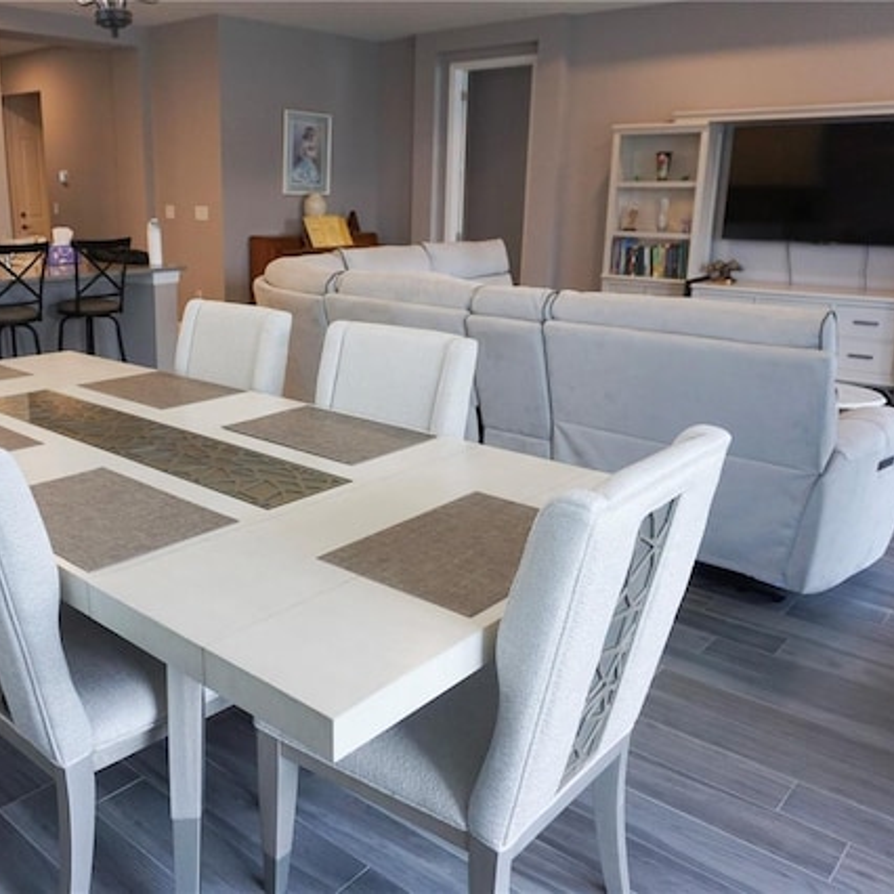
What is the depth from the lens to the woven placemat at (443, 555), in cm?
145.4
